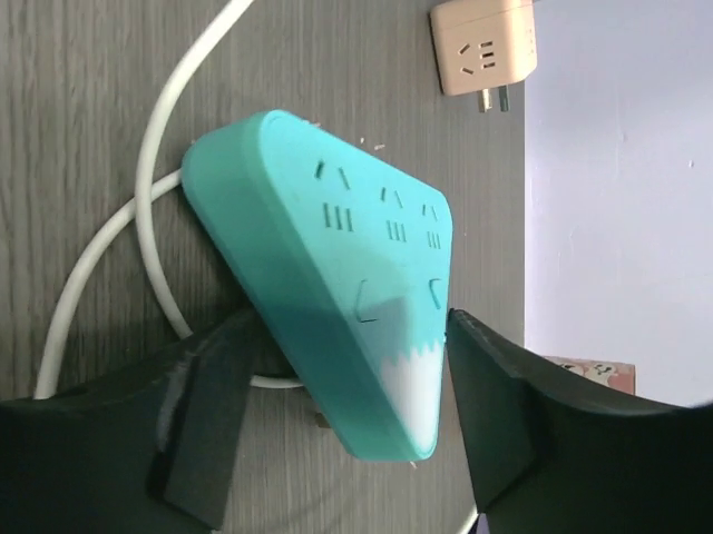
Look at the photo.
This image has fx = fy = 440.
How far away from the viewer does point (x=578, y=382) sit? I need it in centimetres. About 8.4 cm.
What's the depth to point (x=527, y=412)? I need it in centimetres. Maybe 7.7 cm.
please estimate depth for point (x=549, y=304)
I need it in centimetres. 55.6 cm, roughly.
Find which of point (x=240, y=276) and point (x=298, y=379) lies farther from the camera. Point (x=298, y=379) is more distant.
Which is the closer of the two, point (x=128, y=325) or point (x=118, y=497)? That would be point (x=118, y=497).
Give me the direct distance from point (x=549, y=304) to point (x=527, y=412). I need it in centimetres. I get 52.6 cm.
how far apart point (x=118, y=497) and point (x=128, y=325)
I need it in centimetres. The distance is about 5.9 cm.
